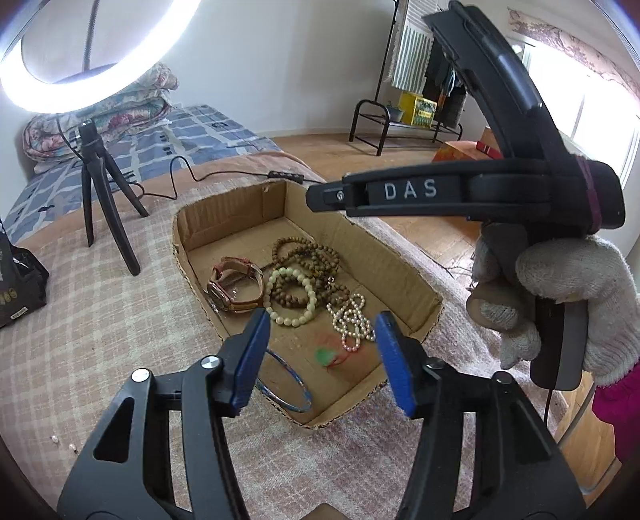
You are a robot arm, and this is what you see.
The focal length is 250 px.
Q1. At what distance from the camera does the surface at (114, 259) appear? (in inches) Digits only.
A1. 10.1

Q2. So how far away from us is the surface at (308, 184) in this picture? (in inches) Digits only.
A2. 18.1

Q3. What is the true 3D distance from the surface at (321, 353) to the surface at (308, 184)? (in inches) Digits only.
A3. 13.1

